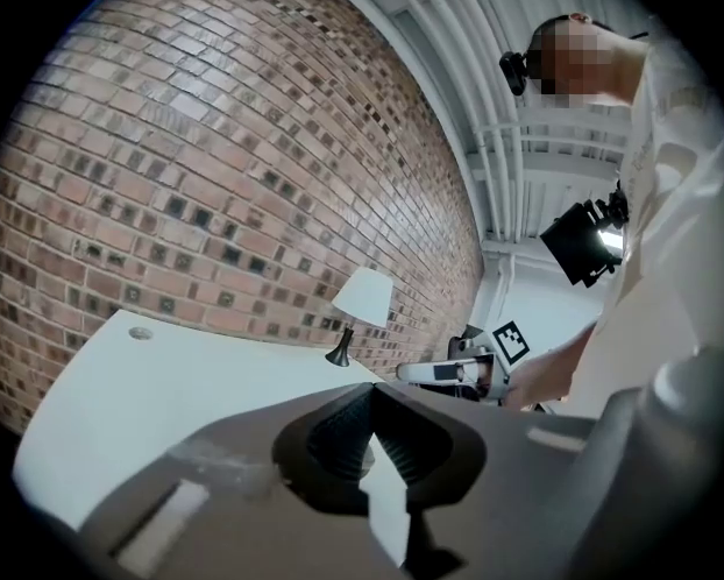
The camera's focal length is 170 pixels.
- direct distance the surface at (417, 138)–the surface at (247, 259): 1048 millimetres
- the surface at (470, 274) distance from lens: 2086 millimetres
- the surface at (399, 198) range from camera: 803 millimetres
- dist the surface at (335, 346) to the surface at (470, 274): 2091 millimetres
- the surface at (399, 198) → the surface at (328, 141) length: 435 millimetres
- nearer to lens (the surface at (247, 259) / the surface at (438, 196)): the surface at (247, 259)
- viewer distance to the surface at (335, 346): 757 millimetres
